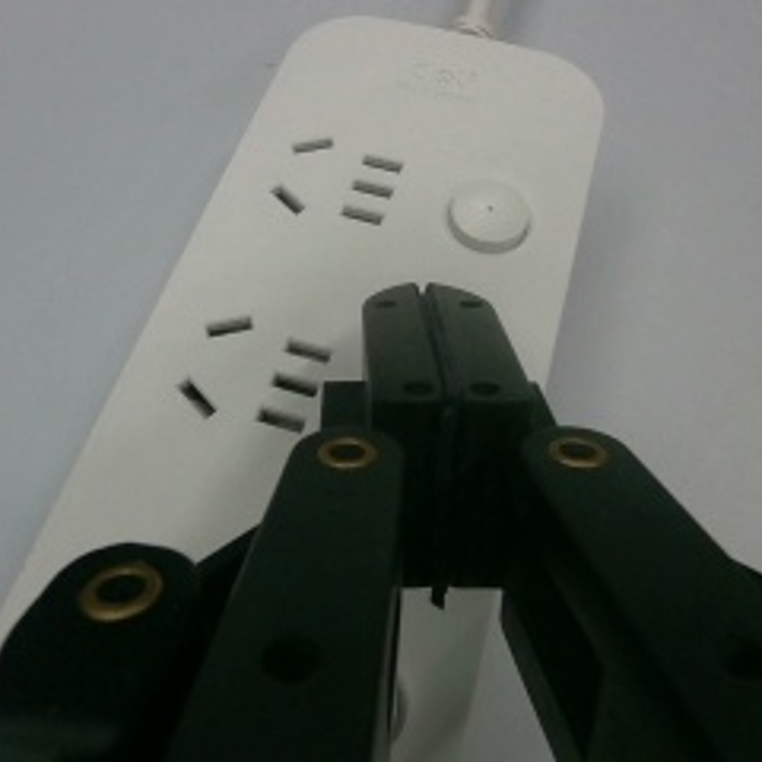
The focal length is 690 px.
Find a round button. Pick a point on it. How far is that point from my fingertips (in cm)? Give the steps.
Where the fingertips would meet: at (405, 351), depth ≈ 10.8 cm
Round button: at (487, 220), depth ≈ 12.7 cm
Forward = object depth - fingertip depth = 12.7 - 10.8 = 1.9 cm
Right of the fingertips ≈ 1.6 cm
Down from the fingertips ≈ -2.5 cm
Straight-line distance = √(forward² + right² + down²) = √(1.9² + 1.6² + (-2.5)²) = 3.5 cm
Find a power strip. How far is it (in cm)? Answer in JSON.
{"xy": [338, 287], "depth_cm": 12.4}
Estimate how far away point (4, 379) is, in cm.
14.9
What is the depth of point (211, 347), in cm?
11.9
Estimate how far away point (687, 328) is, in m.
0.154
